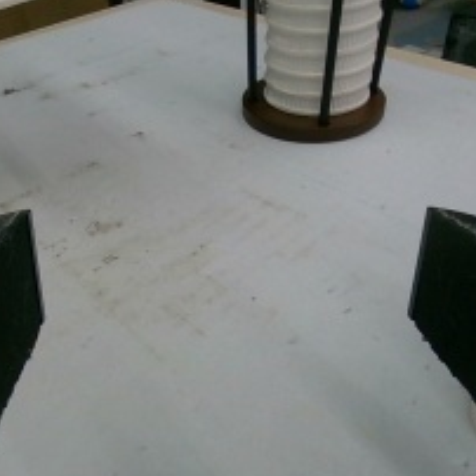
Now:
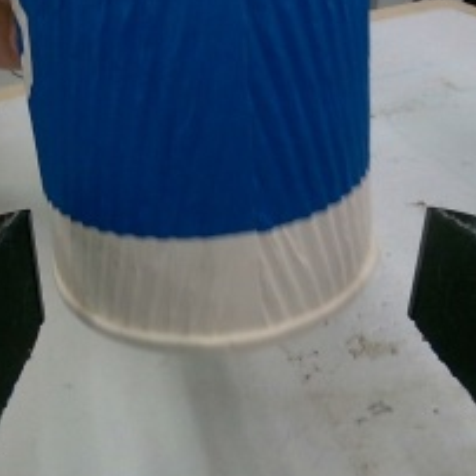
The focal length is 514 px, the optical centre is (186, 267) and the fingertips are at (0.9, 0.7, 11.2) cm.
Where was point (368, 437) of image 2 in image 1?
[102, 276]
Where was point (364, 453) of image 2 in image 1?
[99, 285]
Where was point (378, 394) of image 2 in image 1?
[108, 251]
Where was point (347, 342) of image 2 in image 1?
[86, 228]
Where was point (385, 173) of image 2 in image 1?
[113, 119]
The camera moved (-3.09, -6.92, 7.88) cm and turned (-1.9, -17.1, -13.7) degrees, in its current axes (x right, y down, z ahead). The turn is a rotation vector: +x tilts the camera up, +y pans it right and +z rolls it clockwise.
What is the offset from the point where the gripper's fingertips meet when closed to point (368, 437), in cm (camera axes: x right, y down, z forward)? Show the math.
Match in image 1: (102, 276)
Lens distortion: small
Without the rotation = (102, 276) rotated by (1.9, 17.1, 13.7) degrees = (257, 257)
Disparity in y = 257 - 437 = -180 px
Pixels from centre = 257 - 267 = -10 px
Depth = (focal length · move down - pixels from centre · move ahead) / disparity = (514 · (-6.92) - (-10) · 7.88) / (-180) = (-3556.88 - (-78.8)) / (-180) = -3478.08 / (-180) = 19.3 cm
Right of the camera = (x - centre x) · depth / focal length = (368 - 186) · 19.3 / 514 = 6.8 cm
Down from the camera = (y - centre y) · depth / focal length = (437 - 267) · 19.3 / 514 = 6.4 cm
From the fingertips = (right, down, depth) - fingertips = (6.8, 6.4, 19.3) - (0.9, 0.7, 11.2) = (5.9, 5.7, 8.1) cm
Between the fingers? no
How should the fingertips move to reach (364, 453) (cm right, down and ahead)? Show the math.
Match in image 1: (99, 285)
Lens distortion: small
Without the rotation = (99, 285) rotated by (1.9, 17.1, 13.7) degrees = (252, 265)
Disparity in y = 265 - 453 = -188 px
Pixels from centre = 265 - 267 = -2 px
Depth = (focal length · move down - pixels from centre · move ahead) / disparity = (514 · (-6.92) - (-2) · 7.88) / (-188) = (-3556.88 - (-15.76)) / (-188) = -3541.12 / (-188) = 18.8 cm
Right of the camera = (x - centre x) · depth / focal length = (364 - 186) · 18.8 / 514 = 6.5 cm
Down from the camera = (y - centre y) · depth / focal length = (453 - 267) · 18.8 / 514 = 6.8 cm
From the fingertips = (right, down, depth) - fingertips = (6.5, 6.8, 18.8) - (0.9, 0.7, 11.2) = (5.6, 6.1, 7.6) cm
Between the fingers? no
